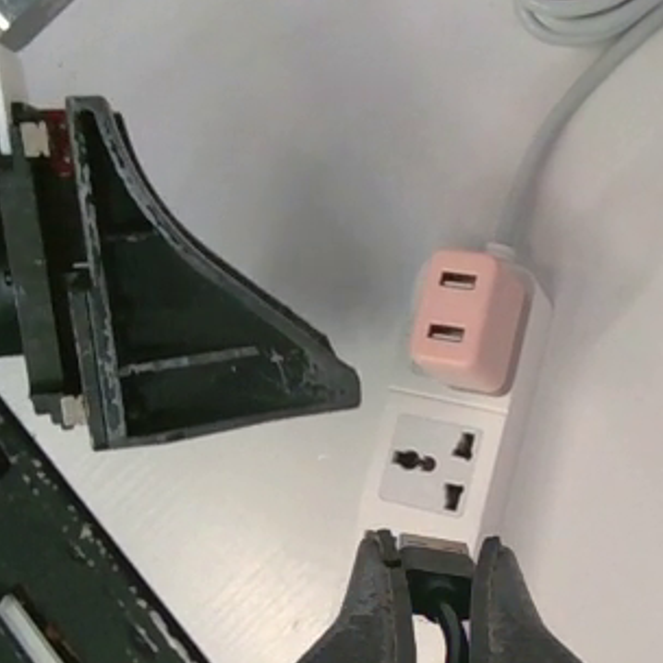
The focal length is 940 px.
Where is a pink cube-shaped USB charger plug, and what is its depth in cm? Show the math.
Pixel: (472, 297)
Edge pixels: (456, 386), (483, 253)
Size in the image = sqrt((483 - 456)^2 + (386 - 253)^2) = 136 px
Physical size ≈ 4.4 cm
Depth = focal length * physical size / size in the image = 940 * 4.4 / 136 = 30.4 cm
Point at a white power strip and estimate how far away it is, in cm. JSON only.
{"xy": [452, 430], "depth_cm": 35.1}
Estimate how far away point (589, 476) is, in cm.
36.6
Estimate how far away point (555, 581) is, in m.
0.363
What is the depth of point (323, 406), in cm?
31.0
